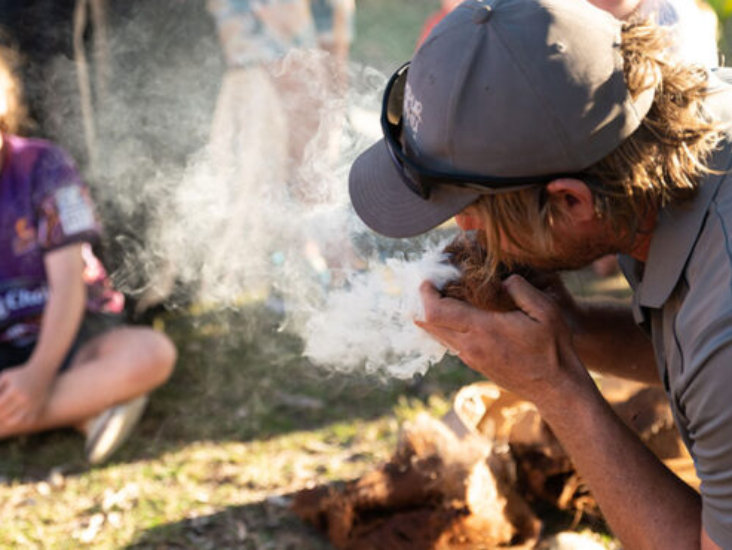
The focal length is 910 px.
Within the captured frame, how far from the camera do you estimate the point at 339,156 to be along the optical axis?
2.68 metres

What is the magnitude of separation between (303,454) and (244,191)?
1.00m

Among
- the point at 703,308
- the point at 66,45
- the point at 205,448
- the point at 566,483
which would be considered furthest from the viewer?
the point at 66,45

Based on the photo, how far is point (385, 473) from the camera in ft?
8.77

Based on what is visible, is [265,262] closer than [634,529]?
No

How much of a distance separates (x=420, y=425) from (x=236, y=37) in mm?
2134

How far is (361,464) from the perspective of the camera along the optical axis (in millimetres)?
3076

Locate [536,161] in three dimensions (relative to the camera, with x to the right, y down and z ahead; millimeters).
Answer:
(306, -204, 1642)

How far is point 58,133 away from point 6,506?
1.79 m

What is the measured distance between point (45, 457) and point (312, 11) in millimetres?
2267

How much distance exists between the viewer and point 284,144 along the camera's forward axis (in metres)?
3.70

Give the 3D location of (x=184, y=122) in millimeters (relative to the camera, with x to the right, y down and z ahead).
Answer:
(-810, -681, 4074)

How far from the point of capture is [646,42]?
5.59 ft

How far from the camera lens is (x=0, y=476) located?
3.10m

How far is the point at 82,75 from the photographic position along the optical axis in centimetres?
404

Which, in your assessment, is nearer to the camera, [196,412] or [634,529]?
[634,529]

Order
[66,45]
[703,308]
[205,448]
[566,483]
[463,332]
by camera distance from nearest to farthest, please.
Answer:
[703,308]
[463,332]
[566,483]
[205,448]
[66,45]

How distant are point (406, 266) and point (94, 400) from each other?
5.42 feet

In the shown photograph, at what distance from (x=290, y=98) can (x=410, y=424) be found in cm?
151

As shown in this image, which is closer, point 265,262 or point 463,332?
point 463,332

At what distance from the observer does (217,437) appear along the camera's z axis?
3318mm

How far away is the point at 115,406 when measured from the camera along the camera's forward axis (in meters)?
3.33

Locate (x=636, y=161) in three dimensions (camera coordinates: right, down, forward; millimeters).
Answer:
(491, -207, 1670)
